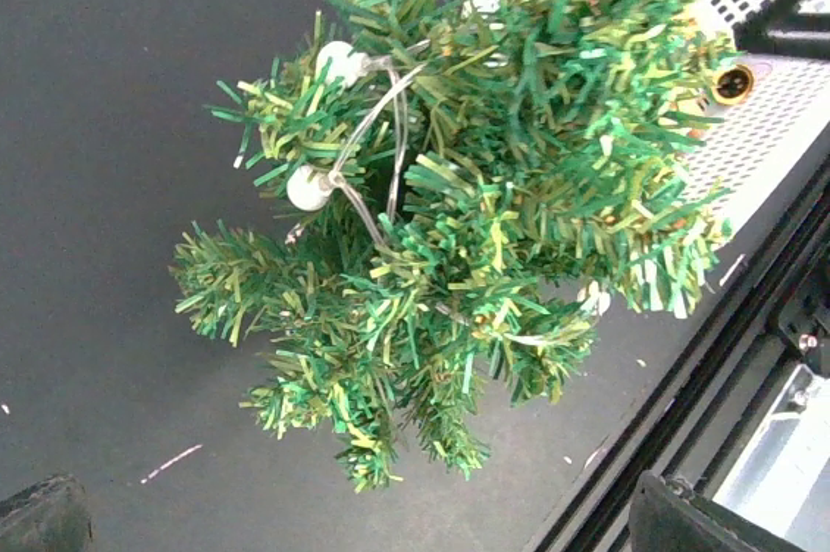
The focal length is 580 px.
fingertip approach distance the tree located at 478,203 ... 109mm.
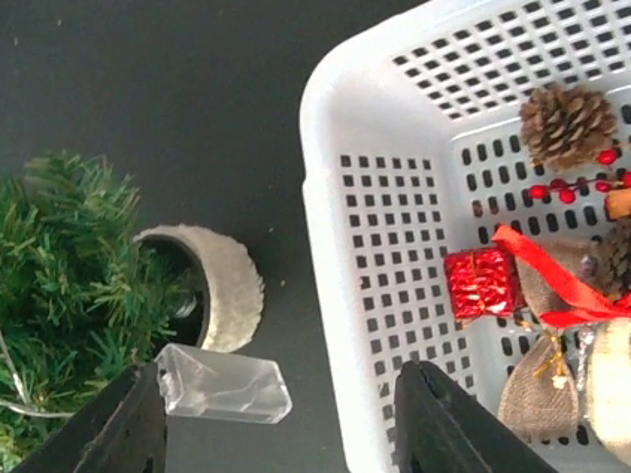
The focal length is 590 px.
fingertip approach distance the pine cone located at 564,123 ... 201mm.
